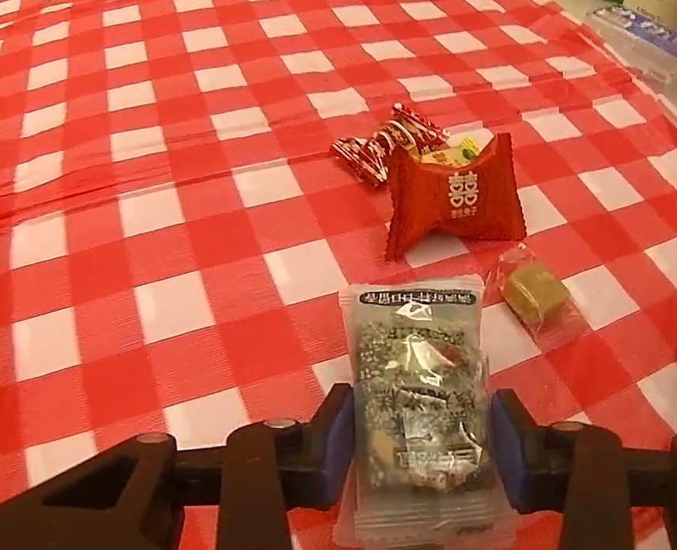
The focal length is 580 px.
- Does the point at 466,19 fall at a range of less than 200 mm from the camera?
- no
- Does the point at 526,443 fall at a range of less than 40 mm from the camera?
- no
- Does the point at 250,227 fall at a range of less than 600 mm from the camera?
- yes
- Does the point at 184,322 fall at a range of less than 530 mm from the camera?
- yes
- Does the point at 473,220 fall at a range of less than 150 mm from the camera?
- no
